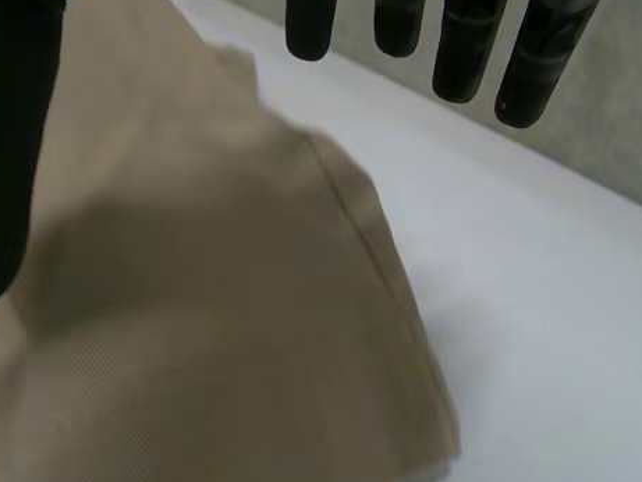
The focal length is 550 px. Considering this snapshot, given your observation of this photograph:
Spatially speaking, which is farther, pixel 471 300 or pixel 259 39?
pixel 259 39

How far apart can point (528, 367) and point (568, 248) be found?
0.538 ft

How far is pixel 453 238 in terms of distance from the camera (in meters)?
0.33

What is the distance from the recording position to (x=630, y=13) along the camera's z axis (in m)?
0.53

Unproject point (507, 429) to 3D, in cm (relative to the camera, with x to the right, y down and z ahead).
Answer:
(6.7, 6.8, 20.1)

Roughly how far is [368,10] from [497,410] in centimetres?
59.2

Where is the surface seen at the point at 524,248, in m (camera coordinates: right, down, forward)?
(0.124, 0.005, 0.344)

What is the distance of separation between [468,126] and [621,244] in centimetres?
23.5

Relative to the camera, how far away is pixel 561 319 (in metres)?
0.28

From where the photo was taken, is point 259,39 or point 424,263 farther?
point 259,39

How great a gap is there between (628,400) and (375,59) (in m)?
0.55

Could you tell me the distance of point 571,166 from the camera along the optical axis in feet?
1.92

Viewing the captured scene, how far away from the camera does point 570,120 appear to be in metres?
0.58

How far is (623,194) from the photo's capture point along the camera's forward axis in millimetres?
562

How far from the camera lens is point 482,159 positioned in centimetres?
50.8

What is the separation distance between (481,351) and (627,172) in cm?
41.4

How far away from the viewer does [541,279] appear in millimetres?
310

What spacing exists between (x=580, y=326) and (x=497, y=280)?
44 mm

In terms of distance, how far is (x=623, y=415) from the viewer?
226 millimetres

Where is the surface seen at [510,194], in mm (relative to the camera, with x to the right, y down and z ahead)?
(147, -36, 437)
